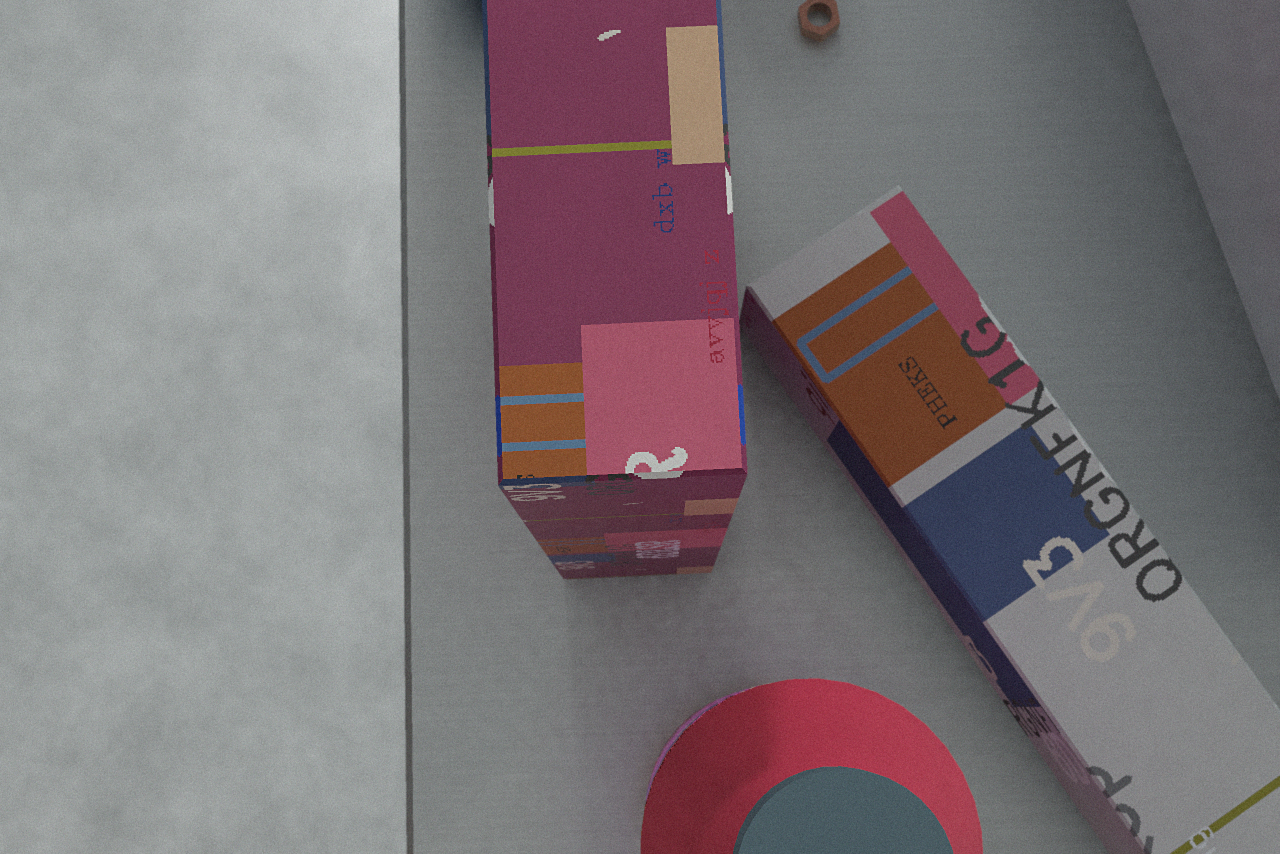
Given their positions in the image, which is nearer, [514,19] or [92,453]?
[514,19]

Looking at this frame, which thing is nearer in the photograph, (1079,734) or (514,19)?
(514,19)

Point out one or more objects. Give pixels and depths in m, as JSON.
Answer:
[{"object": "box", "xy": [614, 281], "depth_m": 0.252}]

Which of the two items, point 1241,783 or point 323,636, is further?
point 323,636

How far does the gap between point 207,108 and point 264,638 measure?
372 mm

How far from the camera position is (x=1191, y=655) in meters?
0.377

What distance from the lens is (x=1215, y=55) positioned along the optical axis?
40.2 cm

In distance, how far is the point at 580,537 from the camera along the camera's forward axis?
32.5cm

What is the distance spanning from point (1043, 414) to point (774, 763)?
14.9cm

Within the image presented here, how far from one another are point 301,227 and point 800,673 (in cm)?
86.2

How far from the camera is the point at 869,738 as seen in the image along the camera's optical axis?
0.896 ft

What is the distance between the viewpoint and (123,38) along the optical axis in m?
1.235

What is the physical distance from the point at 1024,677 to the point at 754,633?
2.73 inches

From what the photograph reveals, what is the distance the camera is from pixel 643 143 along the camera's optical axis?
25.6 centimetres

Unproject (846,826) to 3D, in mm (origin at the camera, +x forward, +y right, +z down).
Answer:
(237, 28, 54)

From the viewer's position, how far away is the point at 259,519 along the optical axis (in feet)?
3.866

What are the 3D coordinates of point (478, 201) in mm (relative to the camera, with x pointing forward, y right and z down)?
(437, -40, -56)

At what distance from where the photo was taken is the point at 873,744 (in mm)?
272
